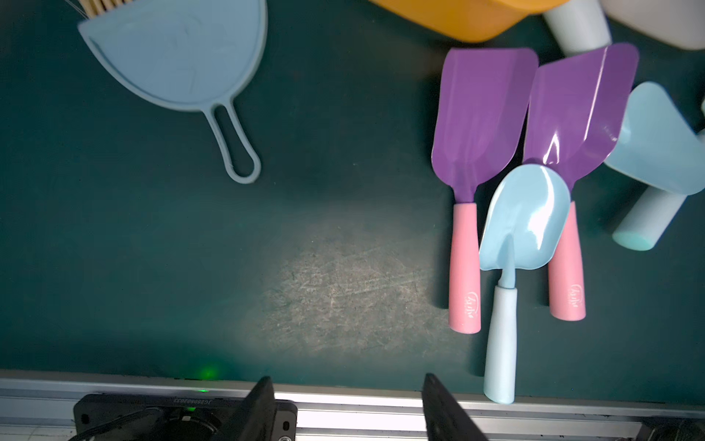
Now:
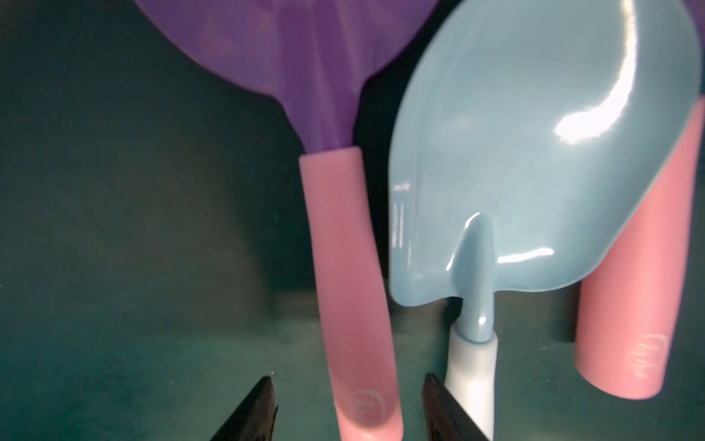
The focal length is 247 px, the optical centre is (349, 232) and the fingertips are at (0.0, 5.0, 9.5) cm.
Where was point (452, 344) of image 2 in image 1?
[496, 292]
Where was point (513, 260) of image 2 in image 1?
[521, 255]
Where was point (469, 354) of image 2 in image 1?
[504, 294]
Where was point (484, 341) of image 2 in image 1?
[511, 288]
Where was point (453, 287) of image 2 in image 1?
[499, 264]
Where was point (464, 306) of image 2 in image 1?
[503, 272]
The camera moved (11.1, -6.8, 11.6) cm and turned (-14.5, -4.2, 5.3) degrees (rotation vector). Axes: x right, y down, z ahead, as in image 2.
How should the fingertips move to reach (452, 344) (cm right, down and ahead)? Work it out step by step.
Match in image 1: (496, 292)
Lens distortion: small
With the camera's turn undone = (496, 292) rotated by (14.5, 4.2, -5.3) degrees = (520, 215)
Parallax in y = 215 - 344 = -129 px
Pixels from centre = 215 - 232 = -17 px
Depth = (focal length * move down - pixels from centre * move ahead) / parallax = (247 * (-6.8) - (-17) * 11.6) / (-129) = (-1679.6 - (-197.2)) / (-129) = -1482.4 / (-129) = 11.5 cm
Right of the camera ≈ 4.8 cm
Down from the camera ≈ 4.9 cm
Offset = (right, down, depth) - fingertips = (4.8, 4.9, 11.5) - (0.0, 5.0, 9.5) = (4.8, -0.1, 2.0) cm
Between the fingers? no
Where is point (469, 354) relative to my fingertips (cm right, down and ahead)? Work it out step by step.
Match in image 1: (504, 294)
Lens distortion: small
With the camera's turn undone = (504, 294) rotated by (14.5, 4.2, -5.3) degrees = (529, 216)
Parallax in y = 216 - 354 = -138 px
Pixels from centre = 216 - 232 = -16 px
Depth = (focal length * move down - pixels from centre * move ahead) / parallax = (247 * (-6.8) - (-16) * 11.6) / (-138) = (-1679.6 - (-185.6)) / (-138) = -1494 / (-138) = 10.8 cm
Right of the camera ≈ 5.3 cm
Down from the camera ≈ 5.0 cm
Offset = (right, down, depth) - fingertips = (5.3, 5.0, 10.8) - (0.0, 5.0, 9.5) = (5.3, 0.0, 1.3) cm
Between the fingers? no
